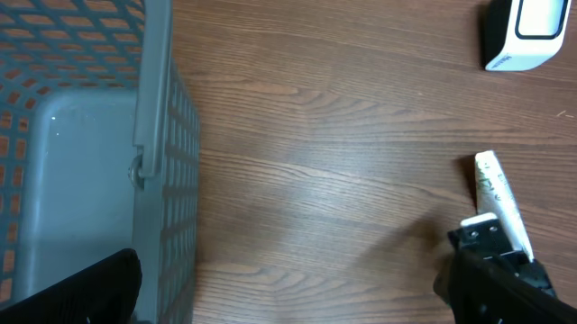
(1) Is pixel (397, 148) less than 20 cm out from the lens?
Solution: No
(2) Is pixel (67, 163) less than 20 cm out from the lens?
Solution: No
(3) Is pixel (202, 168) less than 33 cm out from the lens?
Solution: No
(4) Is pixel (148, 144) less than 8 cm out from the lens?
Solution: No
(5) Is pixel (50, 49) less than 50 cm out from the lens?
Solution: Yes
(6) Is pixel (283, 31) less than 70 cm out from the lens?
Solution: Yes
